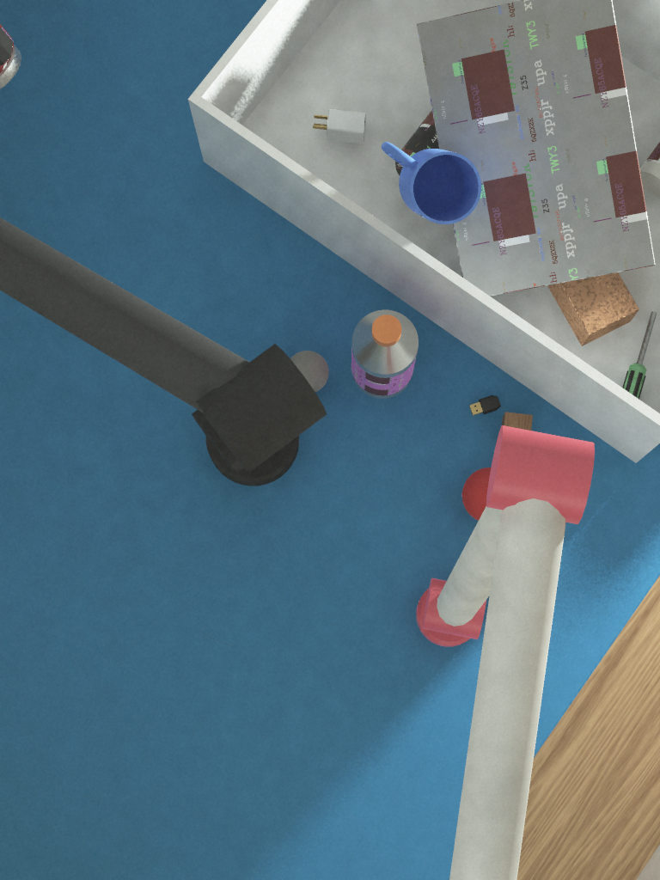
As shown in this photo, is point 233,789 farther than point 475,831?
Yes

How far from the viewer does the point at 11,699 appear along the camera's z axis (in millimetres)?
1517

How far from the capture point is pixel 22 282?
128.6cm

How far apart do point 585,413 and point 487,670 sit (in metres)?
0.709

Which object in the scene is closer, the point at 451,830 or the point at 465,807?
the point at 465,807

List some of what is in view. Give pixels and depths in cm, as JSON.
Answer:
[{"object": "mug", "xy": [437, 183], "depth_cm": 148.3}, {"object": "box", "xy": [595, 305], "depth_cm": 153.9}]

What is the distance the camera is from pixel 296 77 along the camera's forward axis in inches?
64.83

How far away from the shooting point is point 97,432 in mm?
1572

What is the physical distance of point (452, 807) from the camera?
1492mm

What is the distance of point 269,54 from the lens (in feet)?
5.136

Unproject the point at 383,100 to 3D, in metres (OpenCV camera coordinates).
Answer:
(0.062, -0.395, 1.640)

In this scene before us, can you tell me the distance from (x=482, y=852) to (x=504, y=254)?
79.5cm

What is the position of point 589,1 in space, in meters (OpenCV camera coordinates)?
(0.265, -0.447, 1.439)

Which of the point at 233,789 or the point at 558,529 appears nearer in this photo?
the point at 558,529

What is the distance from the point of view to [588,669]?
4.981 ft

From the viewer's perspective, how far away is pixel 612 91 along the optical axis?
4.756ft

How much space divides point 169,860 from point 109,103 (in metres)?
0.854

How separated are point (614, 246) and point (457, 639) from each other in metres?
0.444
